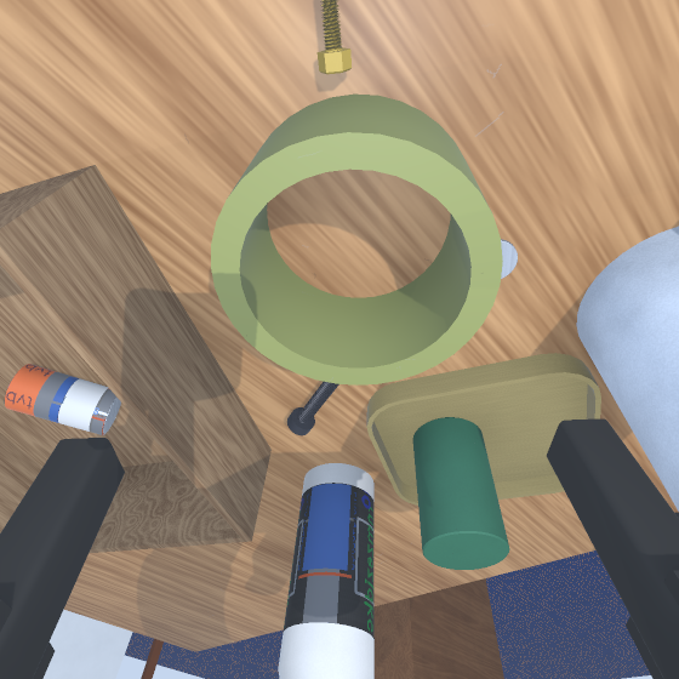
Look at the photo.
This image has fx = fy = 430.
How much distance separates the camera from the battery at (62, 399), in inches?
9.0 inches

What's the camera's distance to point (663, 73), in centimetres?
14.0 centimetres

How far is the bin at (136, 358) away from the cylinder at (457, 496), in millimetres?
162 millimetres

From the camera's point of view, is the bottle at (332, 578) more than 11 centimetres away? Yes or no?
yes

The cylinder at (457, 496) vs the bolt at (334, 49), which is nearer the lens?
the bolt

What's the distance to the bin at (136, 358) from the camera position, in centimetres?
17.4 centimetres

